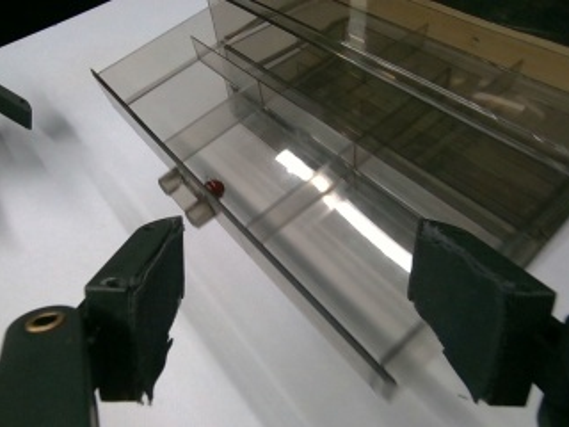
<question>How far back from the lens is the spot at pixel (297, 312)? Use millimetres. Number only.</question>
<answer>218</answer>
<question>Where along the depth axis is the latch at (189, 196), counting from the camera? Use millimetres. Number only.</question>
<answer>171</answer>
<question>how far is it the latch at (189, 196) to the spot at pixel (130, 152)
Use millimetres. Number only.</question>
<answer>172</answer>
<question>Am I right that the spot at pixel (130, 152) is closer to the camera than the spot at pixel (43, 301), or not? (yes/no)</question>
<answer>No</answer>
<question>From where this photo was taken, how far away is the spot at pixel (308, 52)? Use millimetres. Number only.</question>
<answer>206</answer>
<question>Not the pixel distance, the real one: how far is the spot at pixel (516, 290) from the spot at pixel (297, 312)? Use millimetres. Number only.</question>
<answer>160</answer>
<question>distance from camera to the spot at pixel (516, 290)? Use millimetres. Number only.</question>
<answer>67</answer>
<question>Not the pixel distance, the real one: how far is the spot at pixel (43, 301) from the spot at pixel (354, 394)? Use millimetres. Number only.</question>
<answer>196</answer>
